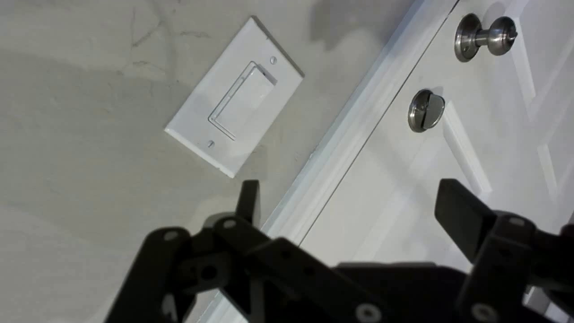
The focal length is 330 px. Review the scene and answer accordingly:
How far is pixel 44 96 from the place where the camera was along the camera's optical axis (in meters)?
0.22

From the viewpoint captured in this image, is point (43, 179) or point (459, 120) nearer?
point (43, 179)

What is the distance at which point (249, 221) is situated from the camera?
12.4 centimetres

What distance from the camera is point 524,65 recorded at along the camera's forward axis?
0.64 metres

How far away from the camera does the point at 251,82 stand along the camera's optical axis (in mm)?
295

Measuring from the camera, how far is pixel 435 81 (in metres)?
0.48

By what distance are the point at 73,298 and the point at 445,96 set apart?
52.3 centimetres

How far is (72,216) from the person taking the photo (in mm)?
245

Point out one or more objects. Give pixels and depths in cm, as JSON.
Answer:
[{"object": "light switch", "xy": [244, 105], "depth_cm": 29.7}, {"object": "door", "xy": [398, 201], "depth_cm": 50.3}, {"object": "wall", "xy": [89, 180], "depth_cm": 24.6}]

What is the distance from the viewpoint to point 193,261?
4.30 inches

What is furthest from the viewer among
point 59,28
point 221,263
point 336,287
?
point 59,28

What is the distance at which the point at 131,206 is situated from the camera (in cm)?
26.8

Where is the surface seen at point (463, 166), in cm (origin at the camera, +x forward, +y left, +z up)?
(59.6, -31.5, -0.7)

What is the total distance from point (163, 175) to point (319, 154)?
16.5 cm

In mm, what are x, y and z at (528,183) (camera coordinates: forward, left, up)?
(814, -592, -53)

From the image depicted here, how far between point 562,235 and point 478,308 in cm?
7.1

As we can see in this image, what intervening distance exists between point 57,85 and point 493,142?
0.70m

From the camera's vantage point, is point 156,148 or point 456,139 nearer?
point 156,148
